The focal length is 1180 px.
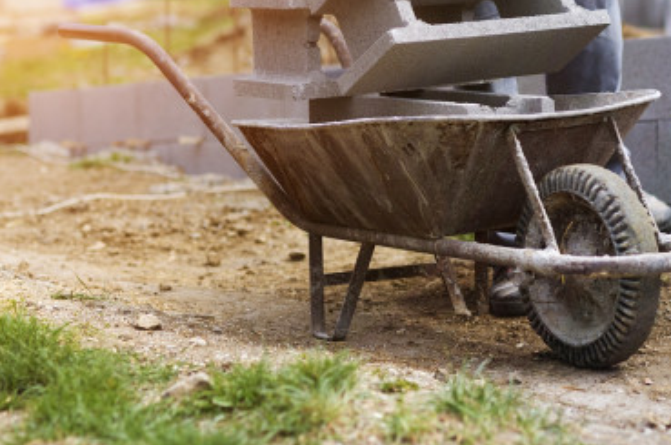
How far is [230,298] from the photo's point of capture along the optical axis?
4.45 m

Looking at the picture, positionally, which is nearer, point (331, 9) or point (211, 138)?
point (331, 9)

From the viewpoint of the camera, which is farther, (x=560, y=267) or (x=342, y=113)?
(x=342, y=113)

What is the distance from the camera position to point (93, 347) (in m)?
3.08

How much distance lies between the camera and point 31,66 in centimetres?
1642

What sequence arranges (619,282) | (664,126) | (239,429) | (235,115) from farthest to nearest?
(235,115) → (664,126) → (619,282) → (239,429)

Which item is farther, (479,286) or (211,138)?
(211,138)

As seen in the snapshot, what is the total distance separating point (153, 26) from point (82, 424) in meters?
15.7

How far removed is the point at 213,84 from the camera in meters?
7.78

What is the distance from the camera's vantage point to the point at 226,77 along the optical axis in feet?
25.0

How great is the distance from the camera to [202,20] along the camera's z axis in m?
17.3

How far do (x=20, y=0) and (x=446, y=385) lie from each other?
1545 centimetres

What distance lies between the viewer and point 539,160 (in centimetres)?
323

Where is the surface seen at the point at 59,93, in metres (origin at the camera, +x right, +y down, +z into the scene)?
(-2.31, -1.08, 10.05)

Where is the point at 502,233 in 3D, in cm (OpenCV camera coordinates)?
(59, 4, 415)

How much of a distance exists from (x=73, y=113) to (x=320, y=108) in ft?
22.0

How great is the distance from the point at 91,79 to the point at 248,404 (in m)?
13.4

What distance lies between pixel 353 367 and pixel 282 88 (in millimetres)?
1153

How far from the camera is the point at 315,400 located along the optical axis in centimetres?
248

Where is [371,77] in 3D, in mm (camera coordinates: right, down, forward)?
(101, -404, 3281)

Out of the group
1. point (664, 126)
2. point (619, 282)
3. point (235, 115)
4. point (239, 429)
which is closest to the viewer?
point (239, 429)

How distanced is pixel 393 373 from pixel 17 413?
0.87 m

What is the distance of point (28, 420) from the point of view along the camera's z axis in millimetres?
2588
